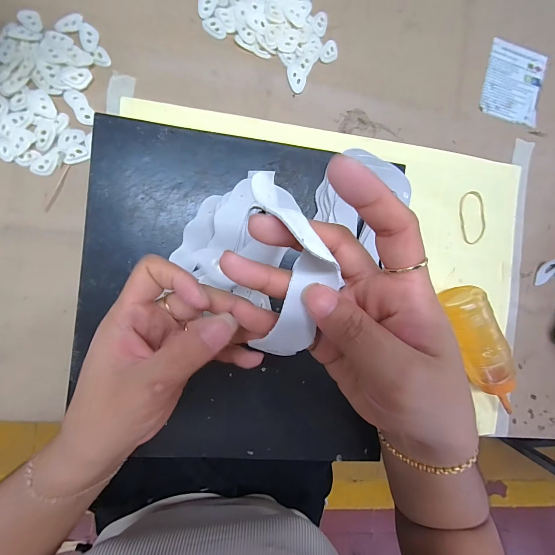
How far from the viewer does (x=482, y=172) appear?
0.326m

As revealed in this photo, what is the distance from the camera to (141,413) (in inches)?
5.74

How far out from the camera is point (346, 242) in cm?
15.1

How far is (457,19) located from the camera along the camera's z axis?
0.326 metres

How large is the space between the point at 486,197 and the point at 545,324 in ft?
0.549

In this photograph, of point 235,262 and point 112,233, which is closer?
point 235,262

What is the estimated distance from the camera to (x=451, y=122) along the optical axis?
0.327m

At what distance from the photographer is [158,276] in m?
0.168

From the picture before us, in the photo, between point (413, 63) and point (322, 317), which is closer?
point (322, 317)

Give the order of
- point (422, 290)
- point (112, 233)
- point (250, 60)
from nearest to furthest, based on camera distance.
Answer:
point (422, 290) → point (112, 233) → point (250, 60)

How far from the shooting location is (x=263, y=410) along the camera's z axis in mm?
291

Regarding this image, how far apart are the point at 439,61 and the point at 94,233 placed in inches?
16.04

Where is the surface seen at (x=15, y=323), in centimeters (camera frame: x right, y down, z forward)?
(-24.2, 4.3, 27.6)

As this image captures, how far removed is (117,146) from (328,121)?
21.0 centimetres

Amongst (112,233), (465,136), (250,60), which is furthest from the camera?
(465,136)

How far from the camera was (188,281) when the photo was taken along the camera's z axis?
0.167 meters

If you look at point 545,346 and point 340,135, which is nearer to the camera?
point 340,135

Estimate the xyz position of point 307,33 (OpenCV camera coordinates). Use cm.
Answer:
(3.1, -25.4, 30.1)

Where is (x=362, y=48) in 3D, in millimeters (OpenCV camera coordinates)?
(93, -249, 315)

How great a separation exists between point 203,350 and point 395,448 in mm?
149

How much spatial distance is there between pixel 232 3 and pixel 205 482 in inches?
20.03

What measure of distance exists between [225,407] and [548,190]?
438 millimetres

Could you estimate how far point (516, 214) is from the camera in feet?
1.120
